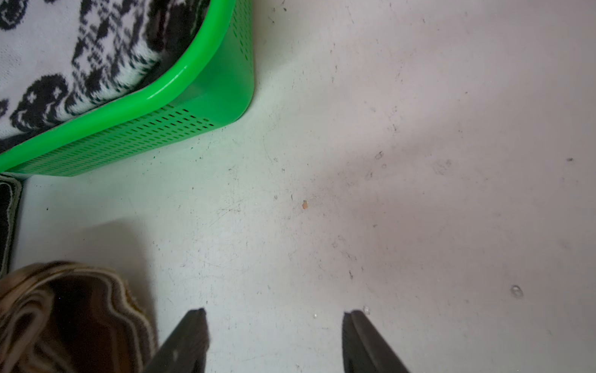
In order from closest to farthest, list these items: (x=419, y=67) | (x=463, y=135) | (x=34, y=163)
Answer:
(x=463, y=135)
(x=419, y=67)
(x=34, y=163)

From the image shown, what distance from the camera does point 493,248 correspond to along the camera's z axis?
15.5 cm

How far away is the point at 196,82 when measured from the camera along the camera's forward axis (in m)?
0.164

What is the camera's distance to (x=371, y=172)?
188 mm

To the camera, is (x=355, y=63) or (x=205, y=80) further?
(x=355, y=63)

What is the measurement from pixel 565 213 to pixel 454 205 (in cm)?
5.0

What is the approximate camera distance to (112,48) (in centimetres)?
16.8

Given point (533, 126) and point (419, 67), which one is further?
point (419, 67)

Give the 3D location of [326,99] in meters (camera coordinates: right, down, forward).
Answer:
(0.024, -0.069, 0.217)

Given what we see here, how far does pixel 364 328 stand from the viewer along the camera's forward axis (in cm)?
8.3

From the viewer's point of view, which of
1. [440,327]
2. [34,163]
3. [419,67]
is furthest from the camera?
[34,163]

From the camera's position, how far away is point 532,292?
0.473 feet

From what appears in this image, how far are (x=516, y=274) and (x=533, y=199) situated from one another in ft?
0.133

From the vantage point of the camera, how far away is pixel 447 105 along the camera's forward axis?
0.599 ft

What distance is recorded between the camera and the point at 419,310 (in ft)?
0.519

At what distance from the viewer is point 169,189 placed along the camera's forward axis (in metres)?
0.255

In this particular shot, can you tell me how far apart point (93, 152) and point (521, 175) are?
0.347 meters

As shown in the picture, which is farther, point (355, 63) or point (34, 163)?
point (34, 163)

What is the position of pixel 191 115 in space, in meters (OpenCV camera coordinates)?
(-0.088, -0.055, 0.202)

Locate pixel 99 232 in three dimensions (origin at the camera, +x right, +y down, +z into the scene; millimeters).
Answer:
(-228, 49, 277)

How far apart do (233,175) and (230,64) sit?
89 mm

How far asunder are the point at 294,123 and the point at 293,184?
0.172 feet

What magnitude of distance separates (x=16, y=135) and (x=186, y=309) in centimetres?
21.5
